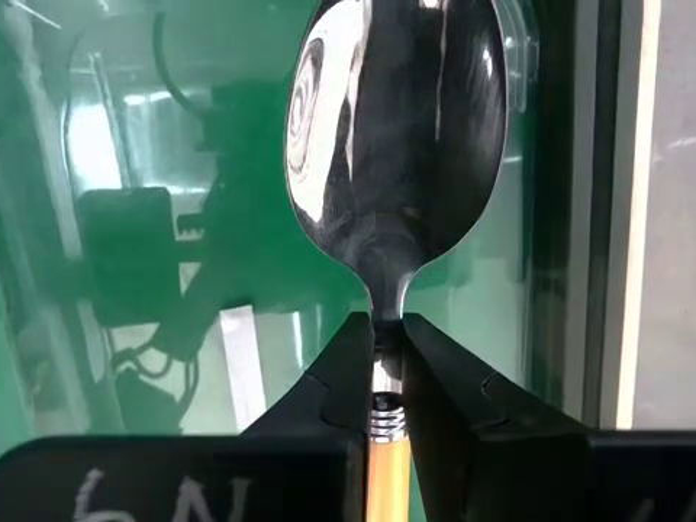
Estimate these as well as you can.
Kindly provide the distance between the point at (166, 112) and the orange-handled spoon at (395, 145).
Answer:
About 0.065 m apart.
How much farther away does the orange-handled spoon at (395, 145) sit than the point at (121, 480)?
Answer:
It's 0.063 m farther away.
Estimate how far from the lens the point at (528, 150) is.
Answer:
I'd say 0.139 m.
how far away is the point at (210, 202) from the camera in this shot
Answer:
Estimated at 0.129 m.
